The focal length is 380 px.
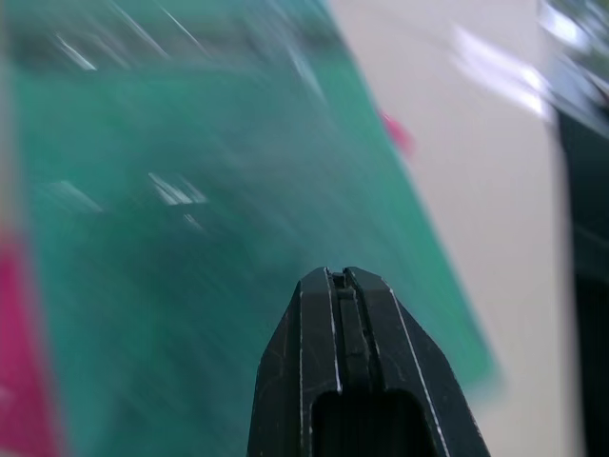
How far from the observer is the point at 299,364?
0.062 meters

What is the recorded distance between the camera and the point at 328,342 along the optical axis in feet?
0.211

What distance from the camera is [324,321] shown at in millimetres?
68

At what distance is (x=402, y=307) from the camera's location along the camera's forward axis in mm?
74

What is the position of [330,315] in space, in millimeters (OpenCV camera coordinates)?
(6, 16, 70)

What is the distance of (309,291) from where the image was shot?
7.6cm

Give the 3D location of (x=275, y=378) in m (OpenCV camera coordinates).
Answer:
(-0.004, 0.024, 0.061)

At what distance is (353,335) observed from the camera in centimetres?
6.7

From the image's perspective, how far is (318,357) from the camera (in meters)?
0.062

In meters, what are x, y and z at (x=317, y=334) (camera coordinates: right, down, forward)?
(0.003, 0.019, 0.066)

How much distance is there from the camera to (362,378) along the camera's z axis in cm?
6.1

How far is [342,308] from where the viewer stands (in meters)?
0.072

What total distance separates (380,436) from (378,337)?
15mm
